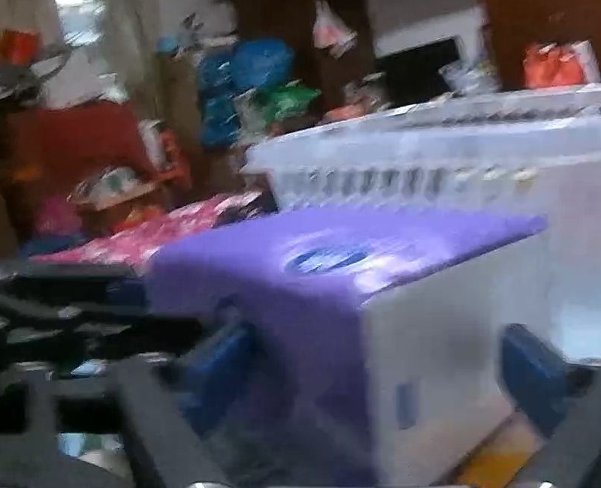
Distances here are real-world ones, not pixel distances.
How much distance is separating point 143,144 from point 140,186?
0.447 meters

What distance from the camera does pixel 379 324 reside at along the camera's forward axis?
0.127 metres

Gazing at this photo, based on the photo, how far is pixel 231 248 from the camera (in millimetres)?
183

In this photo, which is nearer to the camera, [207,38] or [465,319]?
[465,319]

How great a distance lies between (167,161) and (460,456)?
3.622 m

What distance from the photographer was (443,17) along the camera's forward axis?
2.985 m

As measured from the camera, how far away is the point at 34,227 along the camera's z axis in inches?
109.86

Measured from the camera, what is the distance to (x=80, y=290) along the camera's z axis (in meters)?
0.244

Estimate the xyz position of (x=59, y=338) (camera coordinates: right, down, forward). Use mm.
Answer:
(-78, 31, 167)

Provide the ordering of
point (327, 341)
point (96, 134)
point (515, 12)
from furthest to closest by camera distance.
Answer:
point (96, 134) > point (515, 12) > point (327, 341)

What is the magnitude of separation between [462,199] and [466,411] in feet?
0.398

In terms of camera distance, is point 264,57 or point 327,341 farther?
point 264,57

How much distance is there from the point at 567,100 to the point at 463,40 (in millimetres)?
2865

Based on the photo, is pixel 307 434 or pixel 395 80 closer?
pixel 307 434

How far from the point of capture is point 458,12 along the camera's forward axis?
2.900 metres

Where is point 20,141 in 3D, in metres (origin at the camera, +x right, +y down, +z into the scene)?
(-1.532, -0.518, 2.744)

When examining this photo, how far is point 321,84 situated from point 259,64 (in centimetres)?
39.0

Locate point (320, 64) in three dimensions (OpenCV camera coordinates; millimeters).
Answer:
(104, -1061, 3228)

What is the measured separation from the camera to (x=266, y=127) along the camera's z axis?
3.182 meters

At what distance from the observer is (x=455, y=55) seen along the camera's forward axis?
278.8 cm

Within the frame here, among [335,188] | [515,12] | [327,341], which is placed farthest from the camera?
[515,12]

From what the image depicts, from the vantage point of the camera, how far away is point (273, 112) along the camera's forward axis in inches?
124.02

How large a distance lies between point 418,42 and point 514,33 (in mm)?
963
